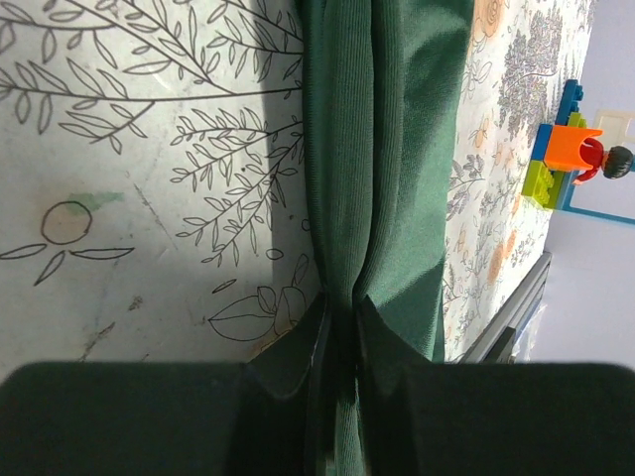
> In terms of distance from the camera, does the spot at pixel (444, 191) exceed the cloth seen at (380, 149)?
yep
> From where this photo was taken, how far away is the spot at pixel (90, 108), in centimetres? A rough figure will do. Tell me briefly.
Relative to the camera, the spot at pixel (90, 108) sits at a depth of 8 cm.
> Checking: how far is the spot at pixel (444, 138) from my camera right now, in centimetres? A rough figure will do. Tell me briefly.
The z-distance from the camera to the spot at pixel (444, 138) is 17 cm.
